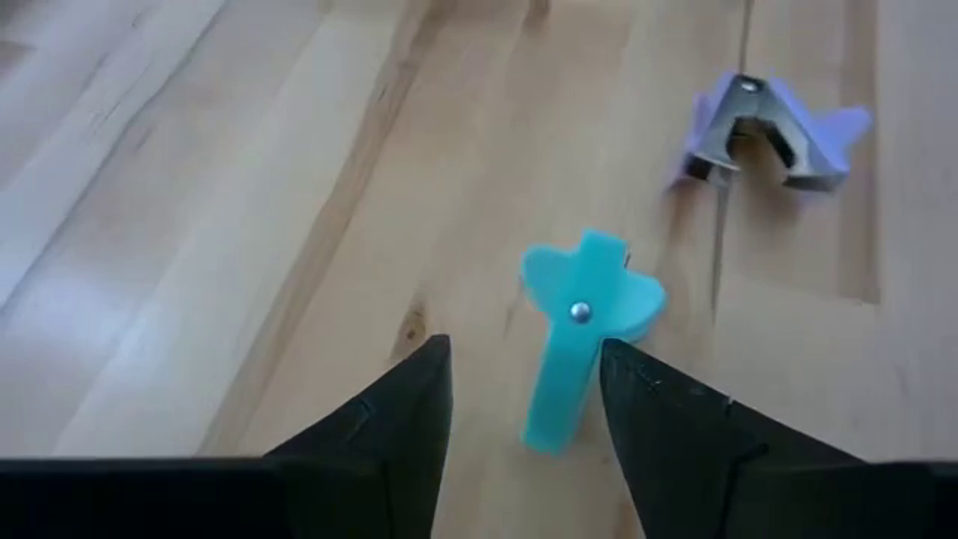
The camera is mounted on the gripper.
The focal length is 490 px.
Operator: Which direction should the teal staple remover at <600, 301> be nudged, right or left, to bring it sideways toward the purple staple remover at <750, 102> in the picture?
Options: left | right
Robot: right
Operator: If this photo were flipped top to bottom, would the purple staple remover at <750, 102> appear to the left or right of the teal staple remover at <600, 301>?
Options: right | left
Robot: right
